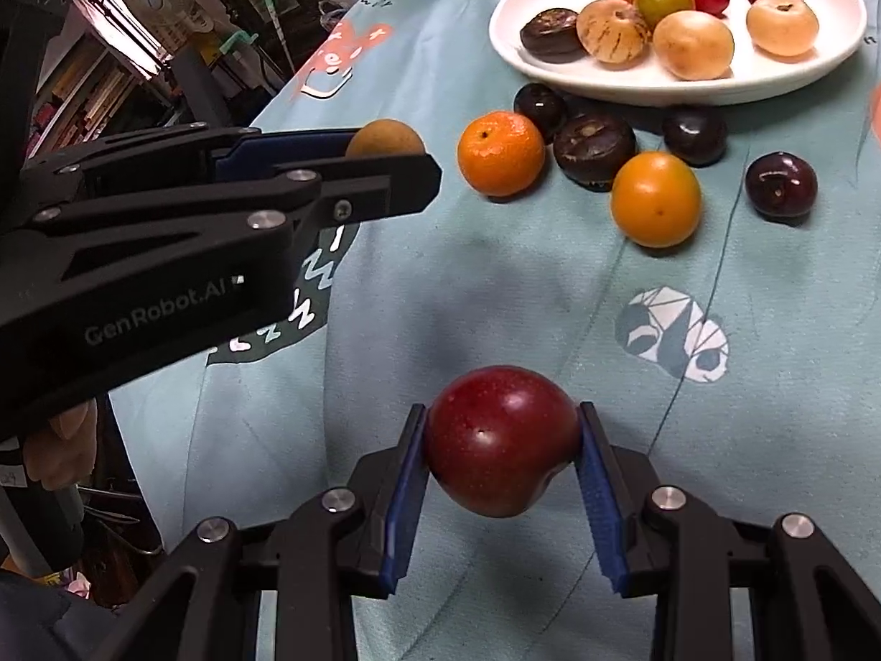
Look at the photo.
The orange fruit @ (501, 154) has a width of 0.044 m.
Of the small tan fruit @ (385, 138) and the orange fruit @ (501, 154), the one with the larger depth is the orange fruit.
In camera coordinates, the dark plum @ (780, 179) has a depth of 0.146 m.
